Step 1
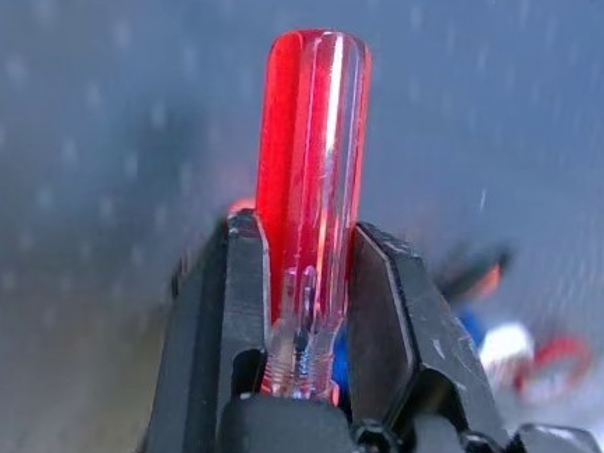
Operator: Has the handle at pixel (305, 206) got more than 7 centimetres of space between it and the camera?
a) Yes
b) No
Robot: a) Yes
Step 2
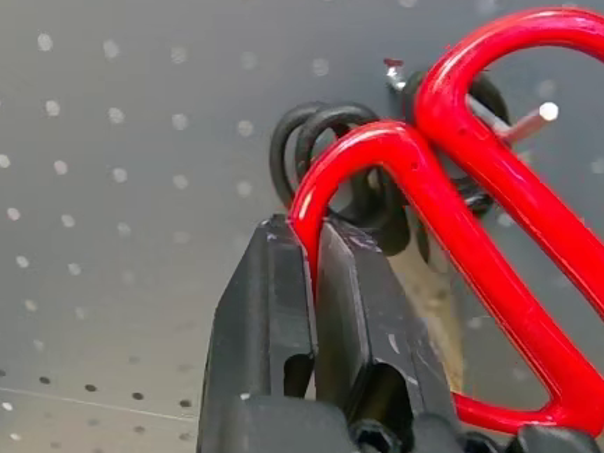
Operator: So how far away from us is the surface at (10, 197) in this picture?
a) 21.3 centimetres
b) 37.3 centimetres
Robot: a) 21.3 centimetres
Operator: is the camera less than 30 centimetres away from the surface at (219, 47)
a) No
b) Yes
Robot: b) Yes
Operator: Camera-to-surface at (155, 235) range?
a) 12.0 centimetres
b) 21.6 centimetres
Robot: b) 21.6 centimetres
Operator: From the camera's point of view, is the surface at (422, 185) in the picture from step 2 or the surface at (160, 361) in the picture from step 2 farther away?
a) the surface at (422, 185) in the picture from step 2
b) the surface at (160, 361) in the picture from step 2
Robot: b) the surface at (160, 361) in the picture from step 2
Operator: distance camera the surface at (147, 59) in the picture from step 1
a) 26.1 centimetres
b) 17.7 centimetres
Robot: b) 17.7 centimetres
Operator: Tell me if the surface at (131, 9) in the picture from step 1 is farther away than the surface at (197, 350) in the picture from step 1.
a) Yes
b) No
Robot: a) Yes
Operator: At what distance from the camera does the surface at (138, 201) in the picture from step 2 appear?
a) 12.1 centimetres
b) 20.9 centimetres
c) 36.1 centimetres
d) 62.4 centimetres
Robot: b) 20.9 centimetres
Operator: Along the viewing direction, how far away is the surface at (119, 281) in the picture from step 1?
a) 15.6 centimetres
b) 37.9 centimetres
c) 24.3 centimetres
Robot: c) 24.3 centimetres
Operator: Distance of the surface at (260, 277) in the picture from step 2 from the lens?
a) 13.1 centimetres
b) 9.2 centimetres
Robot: b) 9.2 centimetres
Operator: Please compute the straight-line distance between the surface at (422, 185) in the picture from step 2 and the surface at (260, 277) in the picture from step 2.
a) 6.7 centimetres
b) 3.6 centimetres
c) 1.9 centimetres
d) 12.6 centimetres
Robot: b) 3.6 centimetres
